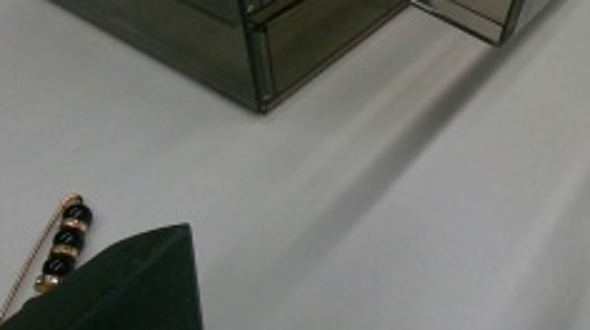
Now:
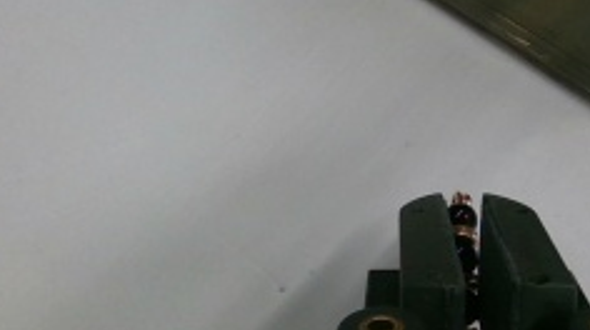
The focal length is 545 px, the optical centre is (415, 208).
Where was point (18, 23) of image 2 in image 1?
out of view
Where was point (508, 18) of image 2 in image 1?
[175, 49]
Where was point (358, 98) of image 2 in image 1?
[44, 119]
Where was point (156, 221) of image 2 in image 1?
out of view
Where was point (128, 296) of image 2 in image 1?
out of view
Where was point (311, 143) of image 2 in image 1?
out of view
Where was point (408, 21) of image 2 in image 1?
[109, 61]
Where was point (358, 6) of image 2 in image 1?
[68, 53]
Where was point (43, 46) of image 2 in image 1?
out of view
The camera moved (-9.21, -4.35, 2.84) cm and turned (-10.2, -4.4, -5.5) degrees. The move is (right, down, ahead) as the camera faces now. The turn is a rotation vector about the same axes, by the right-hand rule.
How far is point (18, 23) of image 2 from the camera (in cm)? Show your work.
Match in image 1: out of view, so can't triangulate
Depth by eye ≈ 16.2 cm
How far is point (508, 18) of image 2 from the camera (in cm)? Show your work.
Match in image 1: (175, 49)
Lens distortion: small
Corrected for the turn = (175, 49) rotated by (10.2, 4.4, 5.5) degrees = (229, -78)
Shift in x = 229 - 508 = -279 px
Pixels from centre = 229 - 415 = -186 px
Depth = (focal length × move right - pixels from centre × move ahead) / shift = (545 × (-9.21) - (-186) × 2.84) / (-279) = (-5019.45 - (-528.24)) / (-279) = -4491.21 / (-279) = 16.1 cm
